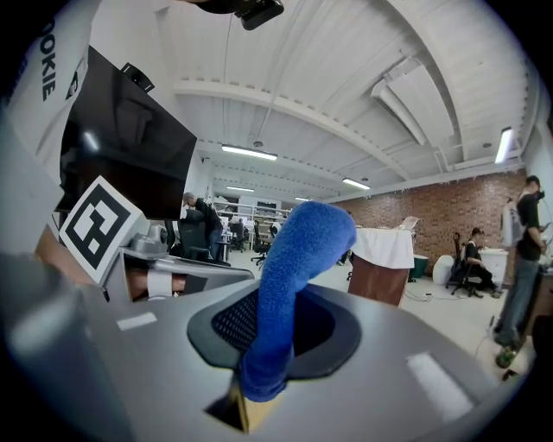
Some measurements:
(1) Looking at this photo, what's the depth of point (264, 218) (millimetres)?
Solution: roughly 4508 millimetres
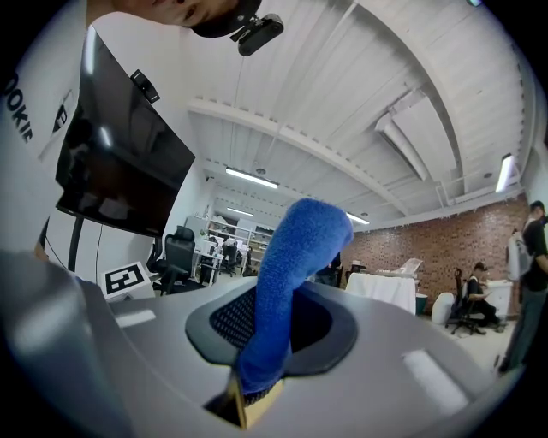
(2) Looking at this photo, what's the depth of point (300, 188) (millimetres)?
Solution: roughly 3339 millimetres
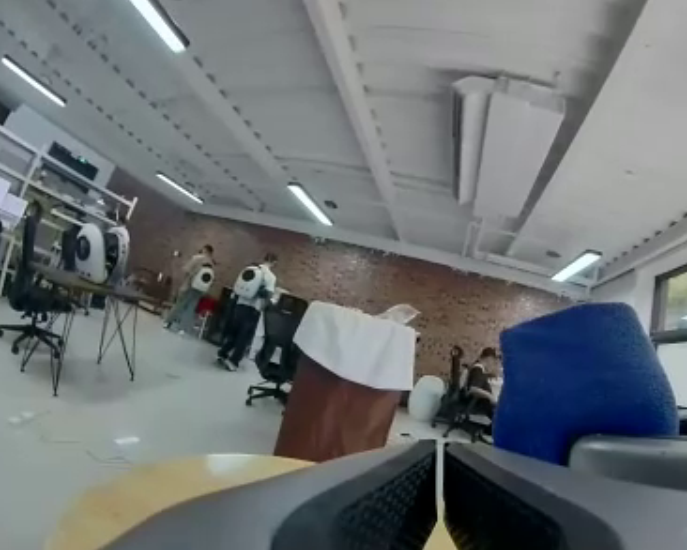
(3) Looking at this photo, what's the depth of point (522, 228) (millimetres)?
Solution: roughly 2758 millimetres
